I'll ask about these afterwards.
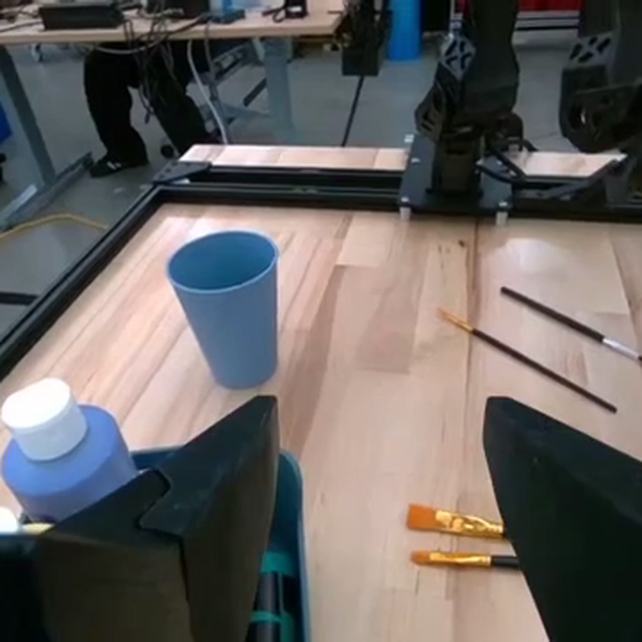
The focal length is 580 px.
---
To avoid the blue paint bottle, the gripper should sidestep right.
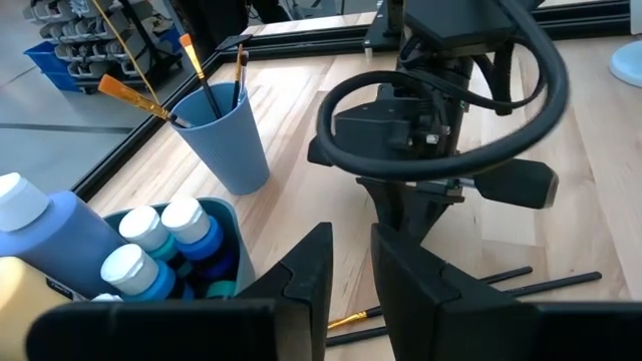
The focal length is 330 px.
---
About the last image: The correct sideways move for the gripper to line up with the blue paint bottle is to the left.
